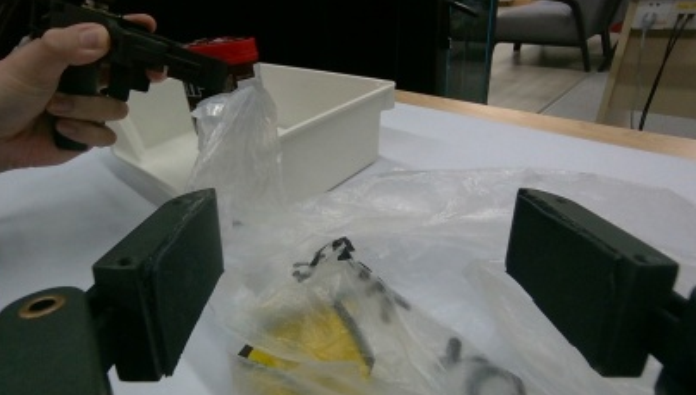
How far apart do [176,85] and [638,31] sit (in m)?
1.409

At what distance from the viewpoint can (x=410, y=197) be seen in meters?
0.228

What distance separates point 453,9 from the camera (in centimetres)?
149.4

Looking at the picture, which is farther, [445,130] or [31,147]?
[445,130]

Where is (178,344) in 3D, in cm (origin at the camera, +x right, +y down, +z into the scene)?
(-3.5, 3.0, 7.5)

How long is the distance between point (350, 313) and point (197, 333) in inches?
4.32

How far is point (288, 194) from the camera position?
318 millimetres

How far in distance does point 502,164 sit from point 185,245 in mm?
355

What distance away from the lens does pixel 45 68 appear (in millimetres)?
244

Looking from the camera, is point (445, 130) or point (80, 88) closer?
point (80, 88)

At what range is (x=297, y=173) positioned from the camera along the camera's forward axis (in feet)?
1.044

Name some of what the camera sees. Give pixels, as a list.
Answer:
- crumpled clear plastic bag (393,250)

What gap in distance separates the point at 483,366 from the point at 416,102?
48.6 cm

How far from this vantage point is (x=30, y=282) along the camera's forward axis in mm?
290

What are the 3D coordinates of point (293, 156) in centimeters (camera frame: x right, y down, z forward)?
(-4.4, -3.4, 30.6)

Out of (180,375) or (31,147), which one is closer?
(180,375)

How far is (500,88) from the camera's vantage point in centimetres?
268.6

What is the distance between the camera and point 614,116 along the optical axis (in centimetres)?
136.7
